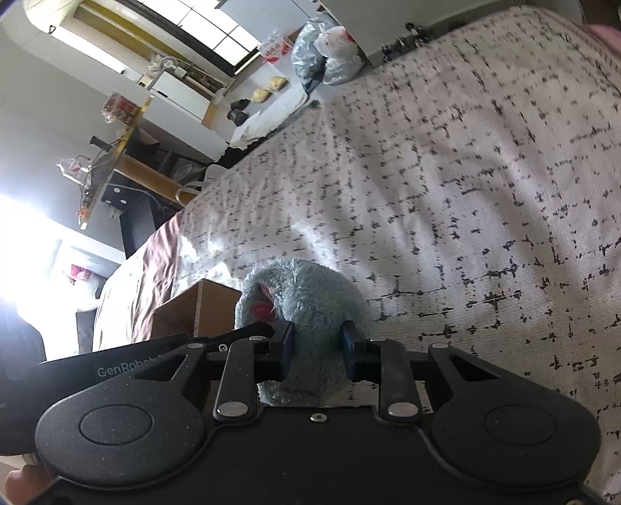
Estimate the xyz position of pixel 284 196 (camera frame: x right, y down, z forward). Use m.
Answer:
(-0.051, -0.088, 0.421)

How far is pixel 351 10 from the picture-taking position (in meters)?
0.90

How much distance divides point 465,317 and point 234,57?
10.975 ft

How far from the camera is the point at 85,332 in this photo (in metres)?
1.94

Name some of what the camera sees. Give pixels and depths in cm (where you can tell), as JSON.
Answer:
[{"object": "blue plush toy", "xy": [310, 295], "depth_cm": 13.4}, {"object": "bed", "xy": [465, 195], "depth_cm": 23.5}, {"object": "cardboard box", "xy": [195, 310]}]

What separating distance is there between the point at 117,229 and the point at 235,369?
1.85 metres

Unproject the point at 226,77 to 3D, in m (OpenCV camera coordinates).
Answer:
(-1.025, -1.976, 2.641)

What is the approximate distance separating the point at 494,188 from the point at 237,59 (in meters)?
3.28

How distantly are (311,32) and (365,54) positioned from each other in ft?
1.01

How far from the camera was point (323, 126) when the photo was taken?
1.334 ft

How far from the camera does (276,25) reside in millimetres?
1826

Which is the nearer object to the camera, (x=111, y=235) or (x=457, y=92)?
(x=457, y=92)

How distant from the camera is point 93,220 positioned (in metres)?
1.34

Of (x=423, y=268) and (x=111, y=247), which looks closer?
(x=423, y=268)

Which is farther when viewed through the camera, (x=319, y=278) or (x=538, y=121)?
(x=538, y=121)

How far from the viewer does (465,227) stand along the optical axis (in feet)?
0.74

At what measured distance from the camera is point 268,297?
15.4 centimetres

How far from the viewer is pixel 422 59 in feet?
1.03
